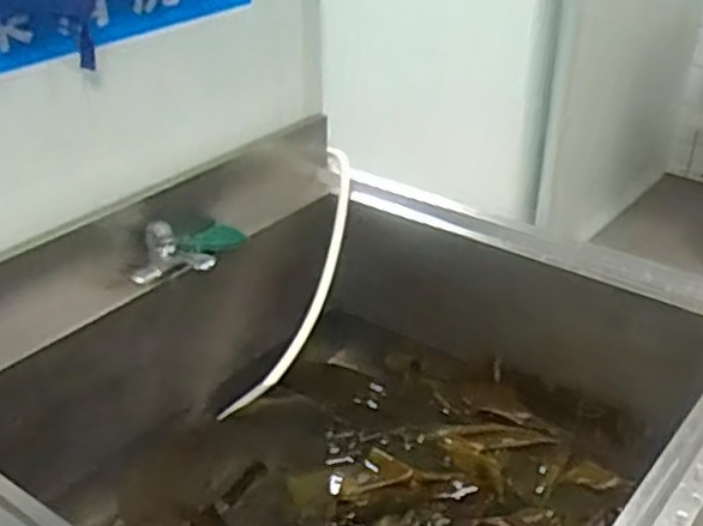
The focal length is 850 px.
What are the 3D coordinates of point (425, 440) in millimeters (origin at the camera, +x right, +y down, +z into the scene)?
(124, 300, 1414)

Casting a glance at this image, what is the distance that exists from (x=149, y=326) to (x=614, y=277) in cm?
76.2

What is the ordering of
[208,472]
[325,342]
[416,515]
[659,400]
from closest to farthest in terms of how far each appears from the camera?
[416,515], [659,400], [208,472], [325,342]

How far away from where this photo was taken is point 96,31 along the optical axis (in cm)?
122.7

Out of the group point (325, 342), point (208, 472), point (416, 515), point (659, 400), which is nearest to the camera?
point (416, 515)

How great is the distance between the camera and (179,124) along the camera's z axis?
1482mm

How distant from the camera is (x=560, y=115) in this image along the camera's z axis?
259.7cm

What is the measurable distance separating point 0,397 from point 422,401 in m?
0.688

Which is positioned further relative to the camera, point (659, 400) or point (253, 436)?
point (253, 436)

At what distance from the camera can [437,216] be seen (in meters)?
1.643

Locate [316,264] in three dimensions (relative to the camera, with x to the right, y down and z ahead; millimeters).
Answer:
(-67, 6, 1625)

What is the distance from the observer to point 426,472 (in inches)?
52.85

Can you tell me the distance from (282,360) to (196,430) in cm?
20.2

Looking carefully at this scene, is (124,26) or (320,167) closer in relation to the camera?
(124,26)

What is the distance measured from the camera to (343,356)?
5.800 ft

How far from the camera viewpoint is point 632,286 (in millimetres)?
1373

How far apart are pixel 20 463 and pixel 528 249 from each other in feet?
2.890

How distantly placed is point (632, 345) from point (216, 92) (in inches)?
32.74

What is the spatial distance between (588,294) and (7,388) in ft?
3.179

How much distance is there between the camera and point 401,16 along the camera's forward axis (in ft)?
8.603

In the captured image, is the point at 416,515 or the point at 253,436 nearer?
the point at 416,515

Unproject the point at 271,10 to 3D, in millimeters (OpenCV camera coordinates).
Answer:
(-137, -430, 1523)

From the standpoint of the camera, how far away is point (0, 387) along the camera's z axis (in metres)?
1.186
